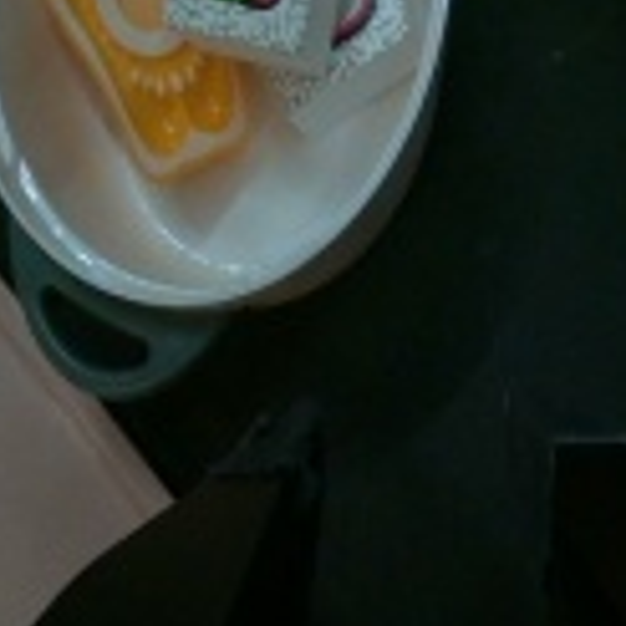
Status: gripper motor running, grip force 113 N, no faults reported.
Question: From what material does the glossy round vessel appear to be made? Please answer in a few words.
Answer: Glazed ceramic or enamel

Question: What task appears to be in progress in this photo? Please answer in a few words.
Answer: Handling food-like items in a dish

Question: Camera-wise, the spot at (277, 48) or the spot at (2, 516), which is closer?
Answer: The spot at (277, 48) is nearer the lens.

Question: Camera distance of the white bowl near (27, 297) (millimeters)? No need to be exact.
Answer: That's 205 mm.

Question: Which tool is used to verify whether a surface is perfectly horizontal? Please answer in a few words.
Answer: A spirit level

Question: What's the z-distance of the spot at (424, 89) from the camera (millimeters)? No need to be exact.
Answer: I'd say 182 mm.

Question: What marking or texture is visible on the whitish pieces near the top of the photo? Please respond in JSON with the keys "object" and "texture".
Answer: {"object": "whitish pieces", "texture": "bumpy white speckles resembling grains"}

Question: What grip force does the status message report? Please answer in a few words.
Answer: 113 N

